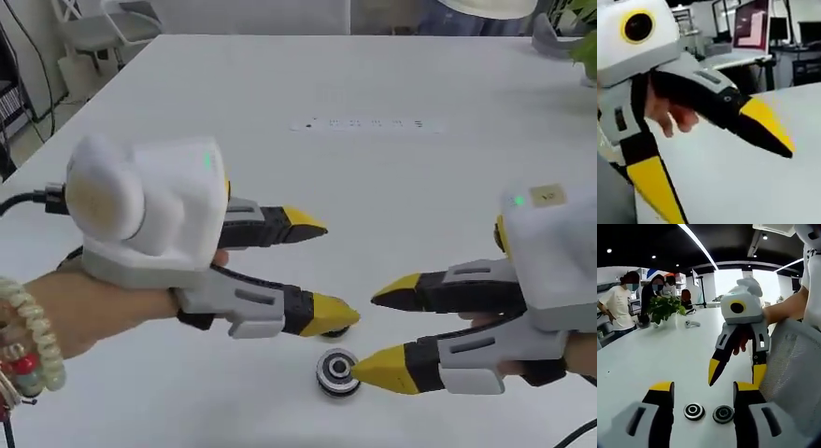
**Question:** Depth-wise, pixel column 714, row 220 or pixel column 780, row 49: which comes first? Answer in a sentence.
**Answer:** In the comparison between pixel column 714, row 220 and pixel column 780, row 49, the closer to the camera is pixel column 714, row 220.

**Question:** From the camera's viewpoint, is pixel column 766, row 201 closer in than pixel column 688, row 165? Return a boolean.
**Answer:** true

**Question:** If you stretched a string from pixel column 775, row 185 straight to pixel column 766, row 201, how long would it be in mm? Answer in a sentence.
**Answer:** In the real scene, pixel column 775, row 185 and pixel column 766, row 201 are separated by 34 millimetres, point to point.

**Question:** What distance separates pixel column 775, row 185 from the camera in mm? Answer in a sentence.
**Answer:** The estimated depth of pixel column 775, row 185 from the camera is 278 millimetres.

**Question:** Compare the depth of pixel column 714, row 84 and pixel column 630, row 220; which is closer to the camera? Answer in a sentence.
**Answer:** Between pixel column 714, row 84 and pixel column 630, row 220, the one more in the foreground is pixel column 714, row 84.

